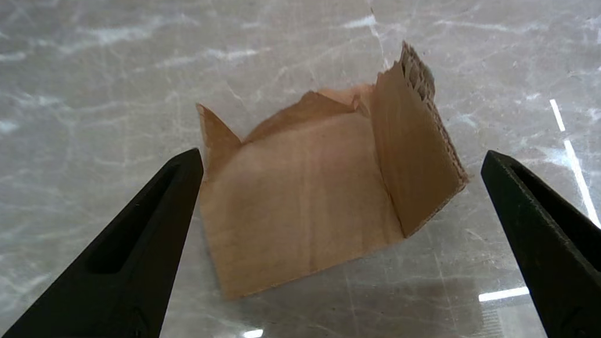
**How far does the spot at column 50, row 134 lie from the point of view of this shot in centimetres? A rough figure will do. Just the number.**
20

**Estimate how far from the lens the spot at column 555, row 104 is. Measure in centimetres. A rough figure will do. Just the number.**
17

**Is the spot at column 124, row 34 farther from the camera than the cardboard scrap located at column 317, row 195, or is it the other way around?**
spot at column 124, row 34

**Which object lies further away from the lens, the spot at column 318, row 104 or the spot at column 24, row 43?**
spot at column 24, row 43

